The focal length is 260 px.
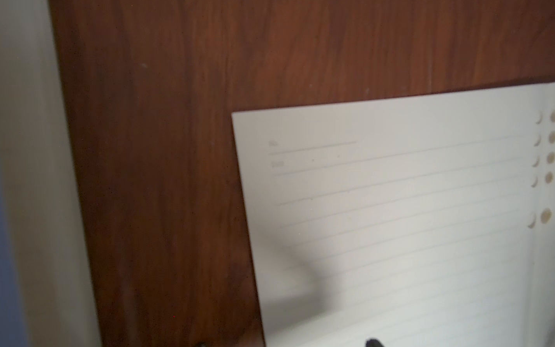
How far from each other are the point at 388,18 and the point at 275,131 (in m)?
0.059

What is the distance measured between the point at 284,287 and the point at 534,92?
14.7 cm

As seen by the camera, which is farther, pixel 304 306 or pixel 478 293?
pixel 478 293

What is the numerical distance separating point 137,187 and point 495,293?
176 millimetres

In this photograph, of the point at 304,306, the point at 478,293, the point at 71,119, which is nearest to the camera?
the point at 71,119

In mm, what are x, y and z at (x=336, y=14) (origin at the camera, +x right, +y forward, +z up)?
(21, 96, 51)

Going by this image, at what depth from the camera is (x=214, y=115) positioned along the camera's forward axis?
8.8 cm

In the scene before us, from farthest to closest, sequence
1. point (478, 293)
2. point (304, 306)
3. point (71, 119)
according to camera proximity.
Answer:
point (478, 293) > point (304, 306) > point (71, 119)

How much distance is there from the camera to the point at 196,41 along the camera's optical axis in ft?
0.278

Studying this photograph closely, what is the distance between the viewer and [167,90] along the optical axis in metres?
0.084

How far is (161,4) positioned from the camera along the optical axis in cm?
8.2

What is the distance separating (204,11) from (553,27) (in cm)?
16.1

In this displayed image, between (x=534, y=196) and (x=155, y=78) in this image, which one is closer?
(x=155, y=78)

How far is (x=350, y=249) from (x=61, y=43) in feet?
0.363

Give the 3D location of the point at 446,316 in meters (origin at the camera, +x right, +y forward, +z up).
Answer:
(0.085, 0.122, -0.067)

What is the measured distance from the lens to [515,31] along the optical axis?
0.391ft

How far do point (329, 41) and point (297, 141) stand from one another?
34 mm

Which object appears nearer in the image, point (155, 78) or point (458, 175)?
point (155, 78)

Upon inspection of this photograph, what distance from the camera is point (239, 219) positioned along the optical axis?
92 millimetres

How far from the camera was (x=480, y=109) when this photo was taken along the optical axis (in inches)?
4.57

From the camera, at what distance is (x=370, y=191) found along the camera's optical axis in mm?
104

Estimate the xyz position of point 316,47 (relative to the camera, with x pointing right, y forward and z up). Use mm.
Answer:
(14, 95, 40)

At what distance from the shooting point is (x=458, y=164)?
0.115 m
